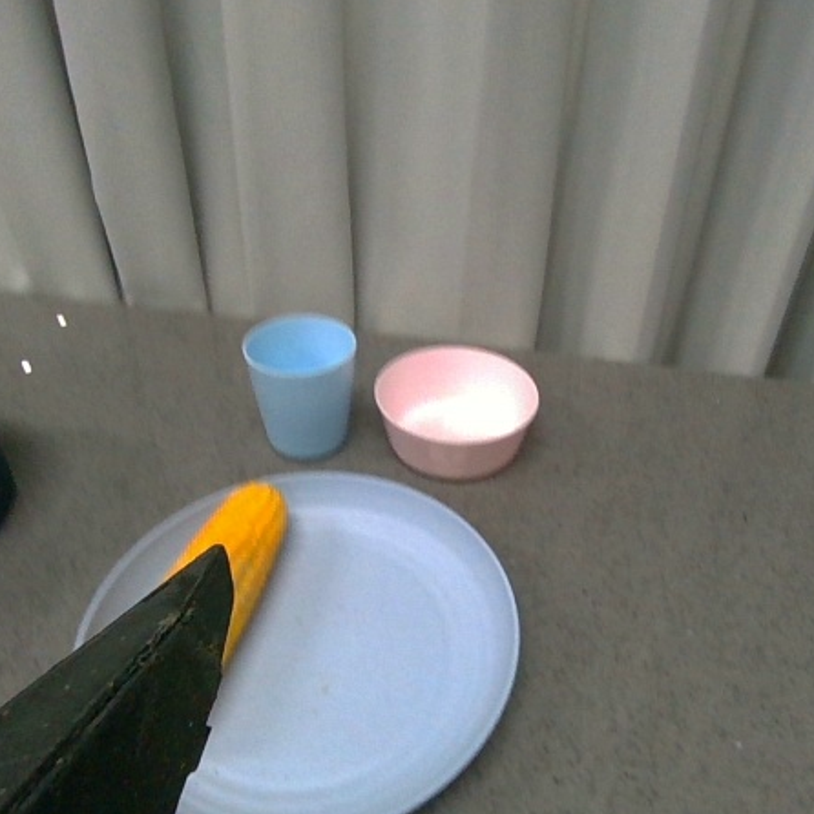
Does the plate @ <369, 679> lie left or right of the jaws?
Pretty sure it's left.

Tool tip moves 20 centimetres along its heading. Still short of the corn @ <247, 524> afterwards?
Yes

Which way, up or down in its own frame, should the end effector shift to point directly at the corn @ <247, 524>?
Move down.

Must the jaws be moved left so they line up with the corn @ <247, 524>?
Yes

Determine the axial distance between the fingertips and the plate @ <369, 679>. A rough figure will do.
That'd be 18 centimetres.

